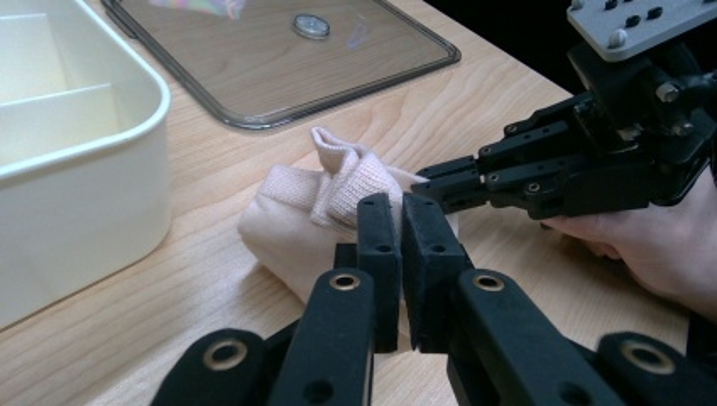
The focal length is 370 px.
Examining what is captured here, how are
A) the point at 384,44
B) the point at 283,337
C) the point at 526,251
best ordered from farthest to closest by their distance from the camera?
1. the point at 384,44
2. the point at 526,251
3. the point at 283,337

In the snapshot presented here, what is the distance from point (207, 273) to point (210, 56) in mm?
188

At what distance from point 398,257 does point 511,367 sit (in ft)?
0.10

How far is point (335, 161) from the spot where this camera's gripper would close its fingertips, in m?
0.04

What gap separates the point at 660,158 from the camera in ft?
0.52

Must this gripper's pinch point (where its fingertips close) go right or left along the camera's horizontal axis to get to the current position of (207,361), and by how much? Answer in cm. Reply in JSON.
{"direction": "left", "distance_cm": 3.2}

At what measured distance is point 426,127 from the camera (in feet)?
1.00

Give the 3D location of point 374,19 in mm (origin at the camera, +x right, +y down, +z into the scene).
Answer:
(18, -210, 417)

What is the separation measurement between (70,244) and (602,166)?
0.22m

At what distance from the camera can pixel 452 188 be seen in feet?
0.67

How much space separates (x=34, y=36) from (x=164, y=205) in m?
0.12

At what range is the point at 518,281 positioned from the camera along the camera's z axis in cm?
22.4

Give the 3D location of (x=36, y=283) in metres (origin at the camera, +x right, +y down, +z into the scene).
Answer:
(-0.114, 0.028, 0.128)

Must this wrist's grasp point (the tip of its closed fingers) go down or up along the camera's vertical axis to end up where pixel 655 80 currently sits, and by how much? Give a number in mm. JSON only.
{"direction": "up", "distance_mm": 56}

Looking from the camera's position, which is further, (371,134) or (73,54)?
(371,134)

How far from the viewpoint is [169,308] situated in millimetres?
158

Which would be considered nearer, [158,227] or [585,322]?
[158,227]

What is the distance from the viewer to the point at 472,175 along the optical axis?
0.664 feet

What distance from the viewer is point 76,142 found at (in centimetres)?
16.8

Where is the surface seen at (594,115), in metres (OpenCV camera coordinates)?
(0.121, -0.045, 0.187)

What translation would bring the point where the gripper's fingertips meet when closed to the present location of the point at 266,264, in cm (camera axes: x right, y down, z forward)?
(-5.2, 2.1, 5.5)

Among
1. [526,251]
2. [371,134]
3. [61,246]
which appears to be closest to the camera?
[61,246]

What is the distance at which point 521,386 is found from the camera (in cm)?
4.8

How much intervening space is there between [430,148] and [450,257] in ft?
0.73

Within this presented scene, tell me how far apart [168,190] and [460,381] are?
13.9 centimetres

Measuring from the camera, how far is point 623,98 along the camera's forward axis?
0.15 meters
